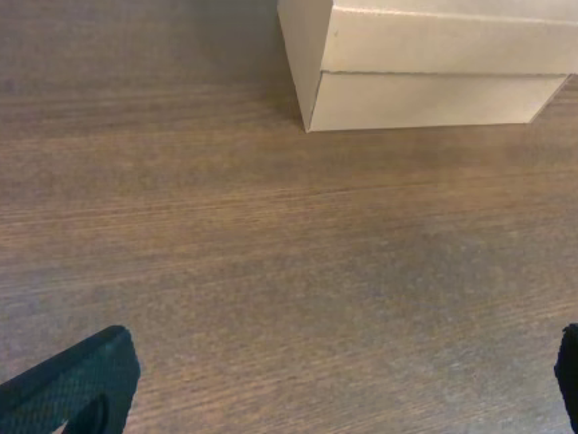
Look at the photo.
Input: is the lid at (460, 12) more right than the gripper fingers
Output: yes
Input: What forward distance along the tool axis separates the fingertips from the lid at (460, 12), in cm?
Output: Around 18.9 cm forward.
